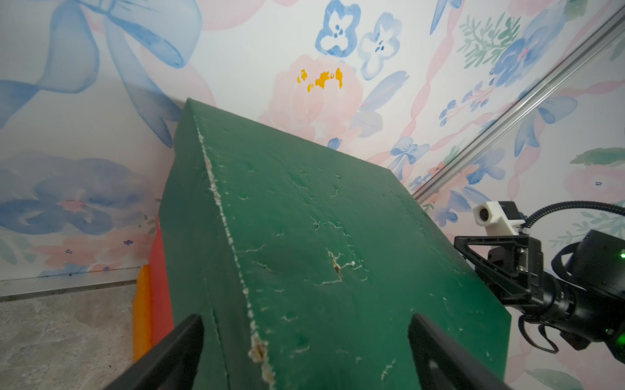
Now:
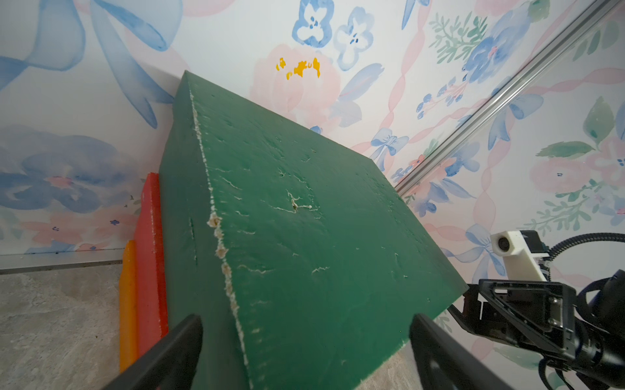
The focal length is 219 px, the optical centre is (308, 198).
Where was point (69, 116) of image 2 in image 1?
[82, 139]
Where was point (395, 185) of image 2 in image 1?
[413, 194]
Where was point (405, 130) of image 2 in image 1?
[426, 138]
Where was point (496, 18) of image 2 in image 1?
[530, 18]
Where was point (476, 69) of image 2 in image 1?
[504, 73]
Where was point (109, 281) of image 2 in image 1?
[122, 304]
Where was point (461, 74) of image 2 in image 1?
[488, 78]
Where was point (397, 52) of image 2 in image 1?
[423, 59]
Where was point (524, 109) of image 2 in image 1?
[555, 112]
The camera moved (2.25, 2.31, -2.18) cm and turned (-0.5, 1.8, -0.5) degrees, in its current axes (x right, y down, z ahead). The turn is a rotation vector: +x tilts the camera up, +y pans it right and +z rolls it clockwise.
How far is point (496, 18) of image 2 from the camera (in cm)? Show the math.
In image 1: (530, 18)
Lens distortion: small, but non-square pixels can throw off triangulation
Estimated depth ≈ 41.0 cm
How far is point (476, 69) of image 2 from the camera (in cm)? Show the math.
In image 1: (504, 73)
Lens distortion: small, but non-square pixels can throw off triangulation
Estimated depth ≈ 49.5 cm
